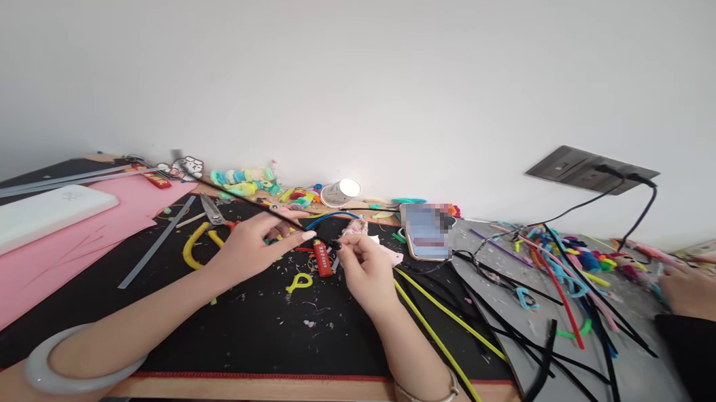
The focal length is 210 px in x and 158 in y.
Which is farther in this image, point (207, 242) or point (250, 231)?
point (207, 242)

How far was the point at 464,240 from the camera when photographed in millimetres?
501

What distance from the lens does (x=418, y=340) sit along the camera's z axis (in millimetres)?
241

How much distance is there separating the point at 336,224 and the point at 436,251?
195 mm

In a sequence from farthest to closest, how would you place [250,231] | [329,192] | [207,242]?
1. [329,192]
2. [207,242]
3. [250,231]

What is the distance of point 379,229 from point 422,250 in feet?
0.314

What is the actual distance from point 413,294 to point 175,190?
0.463m

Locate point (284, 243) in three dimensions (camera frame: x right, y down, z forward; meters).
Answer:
(-0.082, 0.063, 0.235)

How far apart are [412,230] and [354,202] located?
0.161 m

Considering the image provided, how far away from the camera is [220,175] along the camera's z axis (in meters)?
0.399

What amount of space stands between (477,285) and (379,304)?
9.62 inches

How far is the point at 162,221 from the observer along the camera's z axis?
0.311m

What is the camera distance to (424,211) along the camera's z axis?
0.480m

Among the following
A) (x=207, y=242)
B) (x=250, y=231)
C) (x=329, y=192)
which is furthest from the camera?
(x=329, y=192)

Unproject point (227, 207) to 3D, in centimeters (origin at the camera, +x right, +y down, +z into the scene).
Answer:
(-23.5, 1.5, 37.2)

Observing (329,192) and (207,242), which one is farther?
(329,192)

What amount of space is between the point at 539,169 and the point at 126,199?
754 mm

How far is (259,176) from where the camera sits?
413mm

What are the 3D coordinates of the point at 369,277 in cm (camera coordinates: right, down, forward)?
(1.2, 11.5, 24.6)

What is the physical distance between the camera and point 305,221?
1.342 feet

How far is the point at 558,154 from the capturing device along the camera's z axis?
1.409ft

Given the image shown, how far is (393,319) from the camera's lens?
9.36 inches
